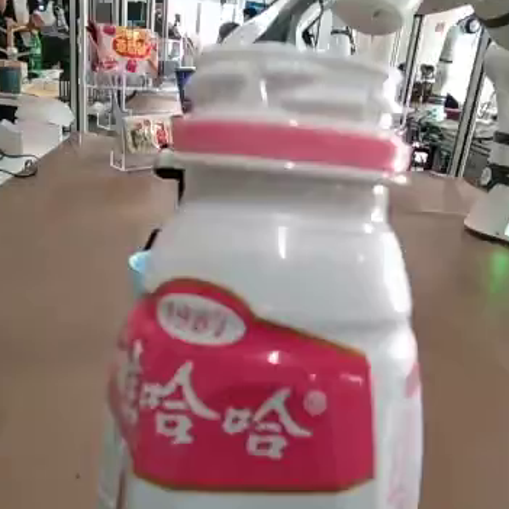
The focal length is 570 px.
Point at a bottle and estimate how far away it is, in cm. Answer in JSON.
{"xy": [266, 405], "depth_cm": 7.7}
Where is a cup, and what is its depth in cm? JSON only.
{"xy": [7, 74], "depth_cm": 230.6}
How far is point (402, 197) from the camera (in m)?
1.41
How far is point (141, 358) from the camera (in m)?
0.08
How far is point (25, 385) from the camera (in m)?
0.48
